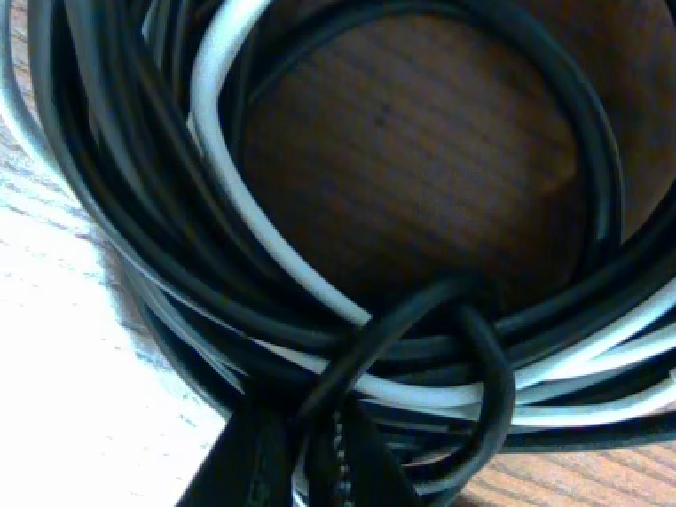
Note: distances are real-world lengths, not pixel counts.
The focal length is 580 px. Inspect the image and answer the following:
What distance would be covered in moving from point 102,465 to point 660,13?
12.6cm

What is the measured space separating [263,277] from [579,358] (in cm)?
4.9

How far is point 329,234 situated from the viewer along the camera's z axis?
0.324ft

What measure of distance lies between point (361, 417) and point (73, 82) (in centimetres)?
6.2

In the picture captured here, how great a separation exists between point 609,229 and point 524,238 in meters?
0.014

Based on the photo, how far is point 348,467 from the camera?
7.1cm

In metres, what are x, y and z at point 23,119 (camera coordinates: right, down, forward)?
(-0.045, -0.019, 0.080)

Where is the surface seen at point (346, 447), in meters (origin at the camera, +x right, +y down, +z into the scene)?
(0.001, 0.025, 0.076)

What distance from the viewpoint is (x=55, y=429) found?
4.02 inches

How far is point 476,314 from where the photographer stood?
91 millimetres

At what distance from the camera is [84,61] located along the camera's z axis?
6.6cm

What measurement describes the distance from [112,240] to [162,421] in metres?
0.042

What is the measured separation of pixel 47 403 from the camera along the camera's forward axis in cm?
10.0

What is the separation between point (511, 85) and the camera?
0.096 meters

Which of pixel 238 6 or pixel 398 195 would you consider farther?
pixel 398 195

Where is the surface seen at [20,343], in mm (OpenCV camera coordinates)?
(-54, 15, 95)

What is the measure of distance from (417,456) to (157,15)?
0.082m

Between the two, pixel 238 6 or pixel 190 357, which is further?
pixel 190 357

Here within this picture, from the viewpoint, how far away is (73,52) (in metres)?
0.072

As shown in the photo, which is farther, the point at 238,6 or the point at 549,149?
the point at 549,149

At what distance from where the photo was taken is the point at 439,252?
104 mm
